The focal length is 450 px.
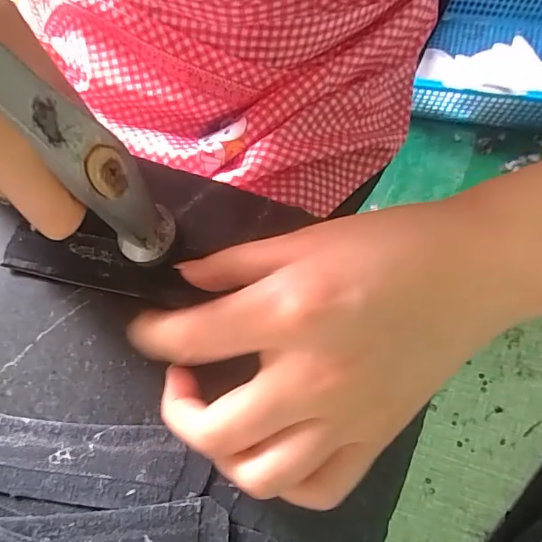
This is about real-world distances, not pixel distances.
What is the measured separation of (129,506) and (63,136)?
142mm

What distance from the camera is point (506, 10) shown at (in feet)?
4.218

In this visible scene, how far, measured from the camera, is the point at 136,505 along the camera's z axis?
0.547ft

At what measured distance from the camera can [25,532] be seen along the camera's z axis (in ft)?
0.521

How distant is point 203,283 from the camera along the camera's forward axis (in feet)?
0.680

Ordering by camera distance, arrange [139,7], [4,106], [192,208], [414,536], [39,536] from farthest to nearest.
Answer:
1. [139,7]
2. [192,208]
3. [414,536]
4. [39,536]
5. [4,106]

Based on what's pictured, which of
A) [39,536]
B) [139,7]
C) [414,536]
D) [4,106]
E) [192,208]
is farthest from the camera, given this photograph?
[139,7]

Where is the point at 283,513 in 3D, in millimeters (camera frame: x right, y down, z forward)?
(5, 103, 175)

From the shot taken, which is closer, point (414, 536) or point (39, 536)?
point (39, 536)

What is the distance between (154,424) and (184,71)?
0.259 meters

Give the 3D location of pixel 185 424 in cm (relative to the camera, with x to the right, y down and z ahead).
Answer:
(-3.2, 5.8, 15.7)

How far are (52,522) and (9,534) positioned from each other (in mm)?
17

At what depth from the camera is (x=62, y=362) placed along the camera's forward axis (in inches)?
7.85

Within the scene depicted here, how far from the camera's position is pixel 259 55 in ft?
1.135

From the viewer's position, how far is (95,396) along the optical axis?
0.193 m

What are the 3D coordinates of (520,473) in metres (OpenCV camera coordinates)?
(0.111, 0.094, 0.207)

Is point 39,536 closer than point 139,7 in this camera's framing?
Yes

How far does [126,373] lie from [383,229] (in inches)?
4.93

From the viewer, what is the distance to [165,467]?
0.176 m

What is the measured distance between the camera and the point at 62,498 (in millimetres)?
166

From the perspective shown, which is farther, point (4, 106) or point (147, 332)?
point (147, 332)

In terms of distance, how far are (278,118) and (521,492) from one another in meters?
0.276

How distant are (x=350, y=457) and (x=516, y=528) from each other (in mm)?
99
